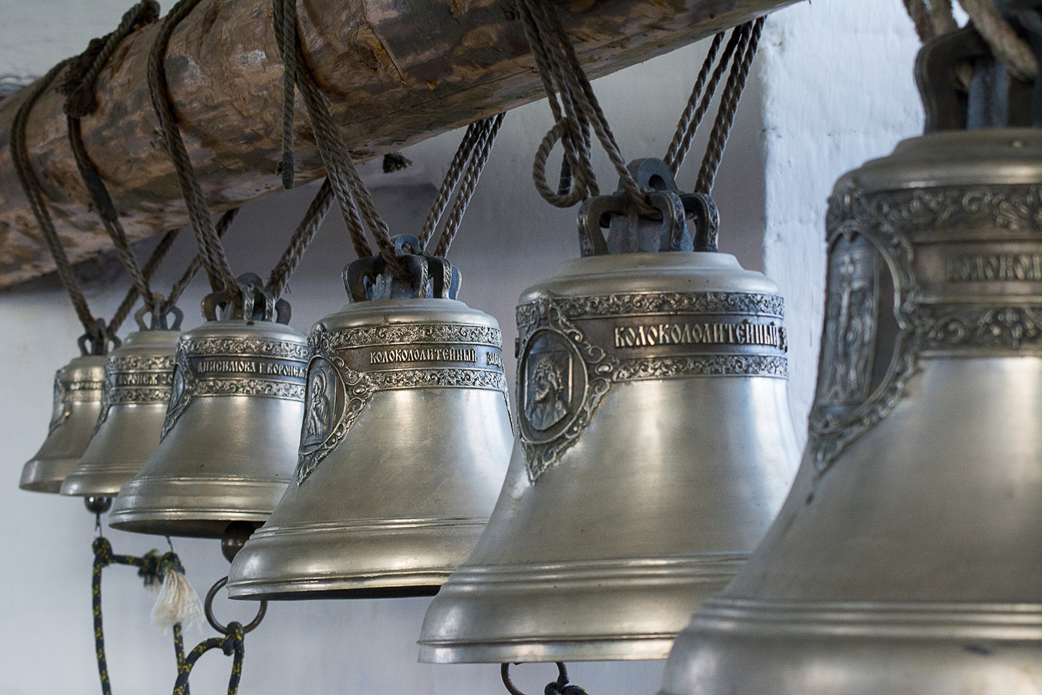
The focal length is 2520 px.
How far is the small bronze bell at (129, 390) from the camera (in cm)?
255.4
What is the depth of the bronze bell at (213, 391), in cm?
227.0
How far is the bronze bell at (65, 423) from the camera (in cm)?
299.7
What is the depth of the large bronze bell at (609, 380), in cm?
167.3
